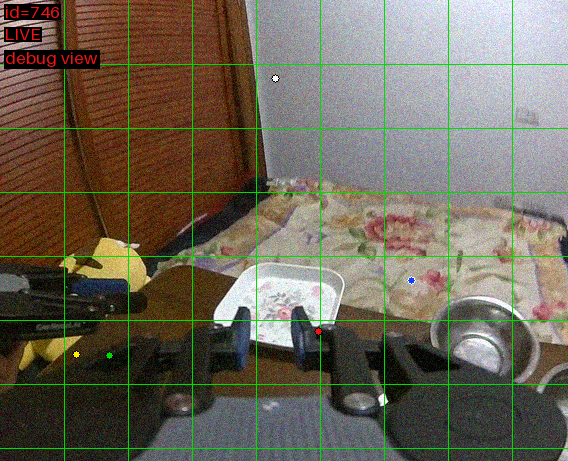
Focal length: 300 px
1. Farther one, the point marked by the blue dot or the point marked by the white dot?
point marked by the white dot
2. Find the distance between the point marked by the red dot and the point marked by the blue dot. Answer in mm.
812
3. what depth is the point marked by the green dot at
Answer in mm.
71
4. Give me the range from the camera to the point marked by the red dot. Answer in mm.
101
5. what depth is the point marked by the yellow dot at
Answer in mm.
323
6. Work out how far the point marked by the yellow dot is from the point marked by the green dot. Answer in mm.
372
